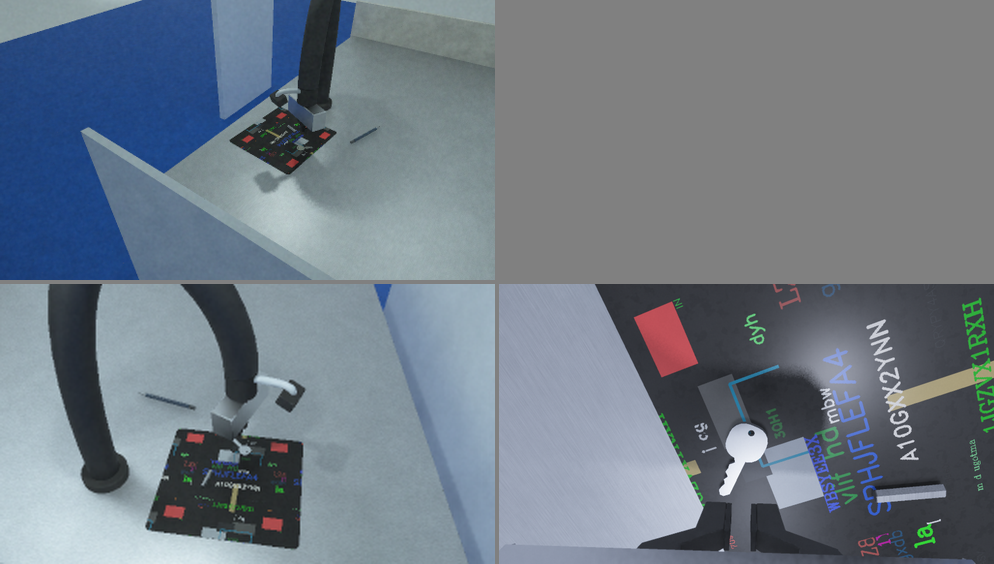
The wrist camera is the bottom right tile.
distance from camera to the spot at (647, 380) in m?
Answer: Roughly 0.201 meters
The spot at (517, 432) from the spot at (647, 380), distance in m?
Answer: Roughly 0.094 meters
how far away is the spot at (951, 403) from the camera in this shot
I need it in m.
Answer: Roughly 0.198 meters
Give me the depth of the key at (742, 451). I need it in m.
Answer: Roughly 0.210 meters
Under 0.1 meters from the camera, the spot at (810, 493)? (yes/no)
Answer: No
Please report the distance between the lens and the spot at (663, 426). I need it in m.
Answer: Roughly 0.212 meters
